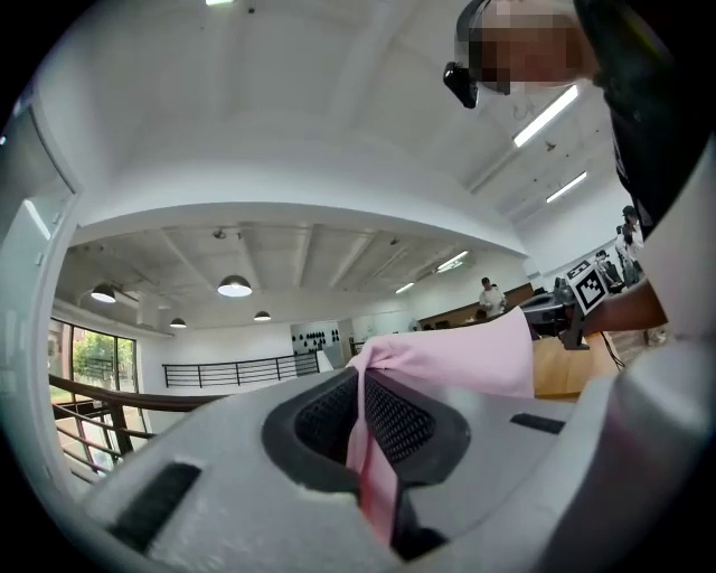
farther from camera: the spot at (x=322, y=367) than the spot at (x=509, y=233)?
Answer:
yes
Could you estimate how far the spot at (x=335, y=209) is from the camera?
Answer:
Its depth is about 1.36 m.
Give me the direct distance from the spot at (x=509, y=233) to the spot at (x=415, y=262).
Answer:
Best guess: 3.61 m.
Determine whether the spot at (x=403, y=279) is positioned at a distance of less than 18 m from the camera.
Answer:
yes
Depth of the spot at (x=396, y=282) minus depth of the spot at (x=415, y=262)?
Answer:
1.35 m behind.
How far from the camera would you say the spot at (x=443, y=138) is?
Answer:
Looks like 2.12 m.
